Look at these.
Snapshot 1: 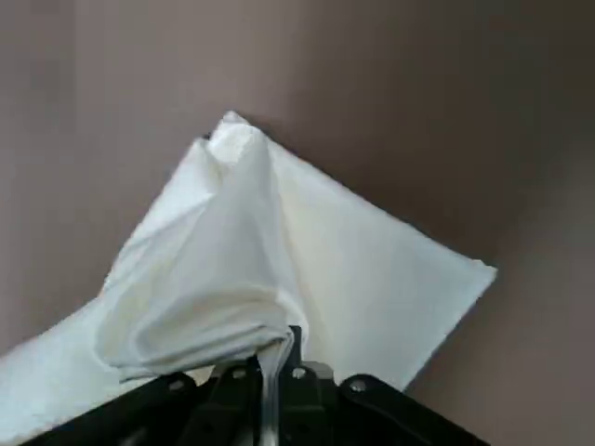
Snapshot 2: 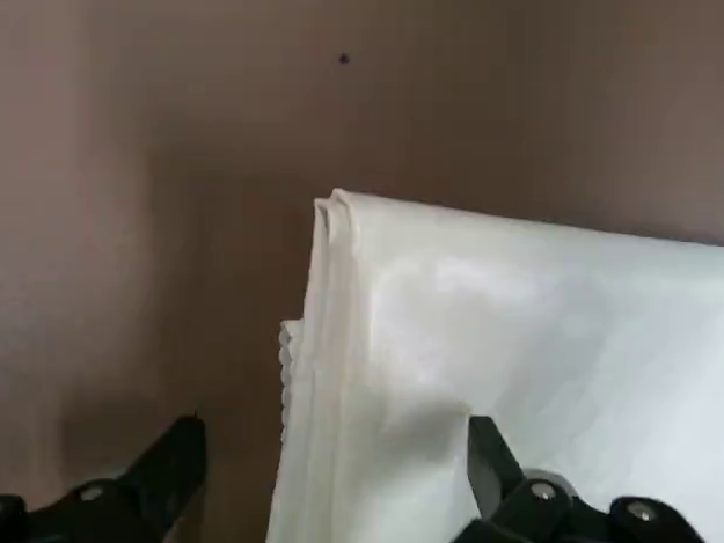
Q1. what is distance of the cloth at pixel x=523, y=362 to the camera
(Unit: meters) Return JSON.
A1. {"value_m": 0.166}

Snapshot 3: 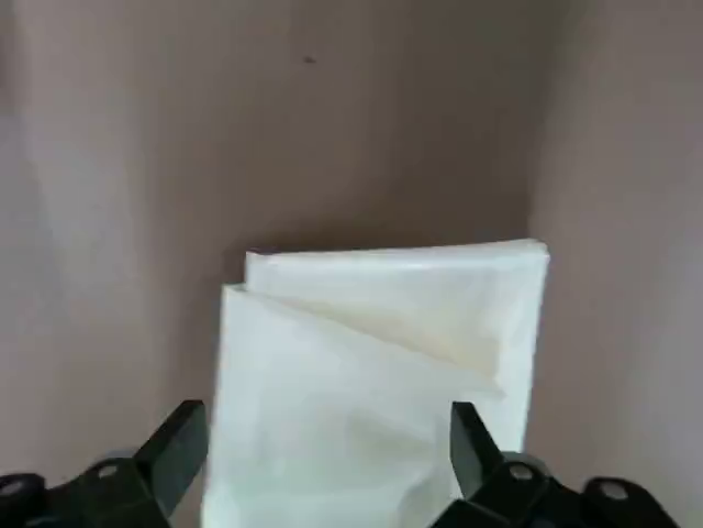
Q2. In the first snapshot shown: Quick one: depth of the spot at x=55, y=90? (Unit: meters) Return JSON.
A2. {"value_m": 0.208}

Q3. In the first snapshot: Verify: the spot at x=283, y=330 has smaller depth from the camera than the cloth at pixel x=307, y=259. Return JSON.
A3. {"value": true}

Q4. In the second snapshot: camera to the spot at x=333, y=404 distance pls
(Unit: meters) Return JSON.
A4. {"value_m": 0.139}

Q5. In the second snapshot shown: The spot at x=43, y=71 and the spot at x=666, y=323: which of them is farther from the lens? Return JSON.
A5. {"value": "spot at x=666, y=323"}

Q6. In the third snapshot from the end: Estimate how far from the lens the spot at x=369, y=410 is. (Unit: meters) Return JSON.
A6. {"value_m": 0.094}

